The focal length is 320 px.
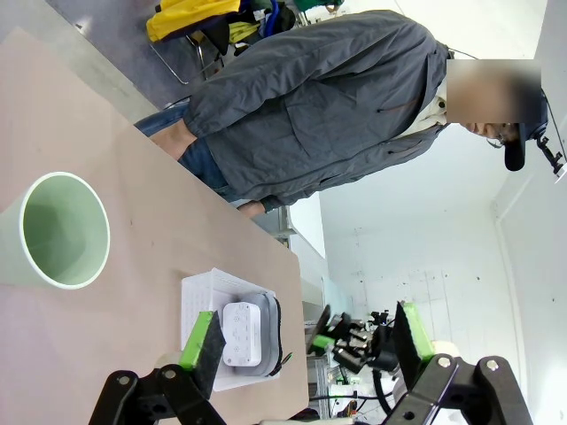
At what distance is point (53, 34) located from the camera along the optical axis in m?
1.04

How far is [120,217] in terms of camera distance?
0.45 metres

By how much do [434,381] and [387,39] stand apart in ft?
2.12

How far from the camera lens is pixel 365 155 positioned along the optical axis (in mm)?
769

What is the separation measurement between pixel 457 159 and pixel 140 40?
281.6 centimetres

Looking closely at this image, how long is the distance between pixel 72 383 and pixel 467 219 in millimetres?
3763

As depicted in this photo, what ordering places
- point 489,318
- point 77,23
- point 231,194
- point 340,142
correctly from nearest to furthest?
point 340,142
point 231,194
point 77,23
point 489,318

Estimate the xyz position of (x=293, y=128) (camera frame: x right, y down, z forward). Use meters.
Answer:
(0.021, -0.194, 0.686)

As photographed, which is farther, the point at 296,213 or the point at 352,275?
the point at 352,275

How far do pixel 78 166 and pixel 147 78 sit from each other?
169.6cm

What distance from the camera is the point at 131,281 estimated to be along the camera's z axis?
1.471 ft

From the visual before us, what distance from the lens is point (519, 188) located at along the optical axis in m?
2.55

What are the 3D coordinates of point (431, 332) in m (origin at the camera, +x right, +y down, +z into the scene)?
(1.518, 1.190, 2.938)

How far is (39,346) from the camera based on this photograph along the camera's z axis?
0.894 feet

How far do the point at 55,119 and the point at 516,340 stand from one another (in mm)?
3731

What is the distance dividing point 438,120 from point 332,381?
1874 millimetres

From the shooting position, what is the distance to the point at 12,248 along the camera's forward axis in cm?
16.9

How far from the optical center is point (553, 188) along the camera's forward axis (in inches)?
79.72

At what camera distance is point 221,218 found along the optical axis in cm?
75.2

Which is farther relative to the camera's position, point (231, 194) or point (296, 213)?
point (296, 213)

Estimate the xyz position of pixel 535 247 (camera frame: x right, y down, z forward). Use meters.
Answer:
(2.377, 0.284, 2.367)

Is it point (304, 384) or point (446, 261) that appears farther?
point (446, 261)

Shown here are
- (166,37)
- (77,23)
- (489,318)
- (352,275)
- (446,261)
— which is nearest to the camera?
(77,23)
